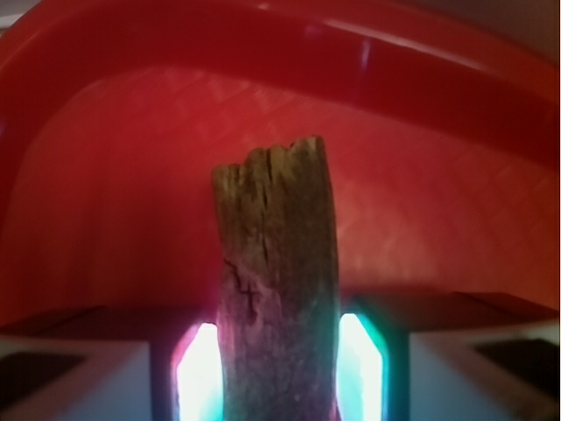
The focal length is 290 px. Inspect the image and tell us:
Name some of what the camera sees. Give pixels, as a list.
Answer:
- wood chip (278, 289)

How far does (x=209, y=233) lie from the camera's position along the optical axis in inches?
2.95

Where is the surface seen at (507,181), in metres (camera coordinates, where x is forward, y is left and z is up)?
(0.076, -0.068, 0.009)

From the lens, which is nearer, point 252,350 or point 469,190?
point 252,350

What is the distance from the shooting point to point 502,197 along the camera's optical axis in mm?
76

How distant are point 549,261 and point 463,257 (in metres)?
0.029

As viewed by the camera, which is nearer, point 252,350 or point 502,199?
point 252,350

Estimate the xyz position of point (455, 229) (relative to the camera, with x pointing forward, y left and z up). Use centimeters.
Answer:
(7.5, -5.1, -0.4)

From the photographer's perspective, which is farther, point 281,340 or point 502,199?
point 502,199

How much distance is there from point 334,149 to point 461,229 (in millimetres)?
41

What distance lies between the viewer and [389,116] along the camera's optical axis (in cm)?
7.7

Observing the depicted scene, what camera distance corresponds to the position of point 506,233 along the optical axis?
0.248 feet

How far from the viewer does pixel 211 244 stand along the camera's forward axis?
0.245 feet

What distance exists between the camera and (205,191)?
76 millimetres

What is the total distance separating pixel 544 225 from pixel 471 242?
25 millimetres

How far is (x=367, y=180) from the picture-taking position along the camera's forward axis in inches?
3.00

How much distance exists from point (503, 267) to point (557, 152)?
3.9cm

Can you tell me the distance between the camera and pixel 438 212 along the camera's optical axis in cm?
7.6
